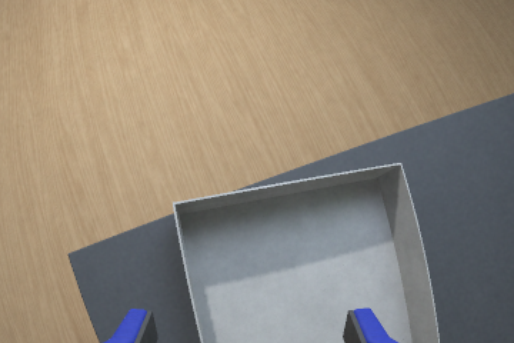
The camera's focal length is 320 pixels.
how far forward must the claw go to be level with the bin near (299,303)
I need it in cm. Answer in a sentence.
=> Looking down the gripper's axis, the fingertips are behind the bin near (299,303) by 21.5 cm.
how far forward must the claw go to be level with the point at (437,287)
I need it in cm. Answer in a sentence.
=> Looking down the gripper's axis, the fingertips are behind the point at (437,287) by 24.5 cm.
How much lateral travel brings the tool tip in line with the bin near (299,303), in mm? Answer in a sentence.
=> Compared with the fingertips, the bin near (299,303) sits off to the side by 59 mm right.
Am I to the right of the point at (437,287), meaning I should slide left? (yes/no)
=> No.
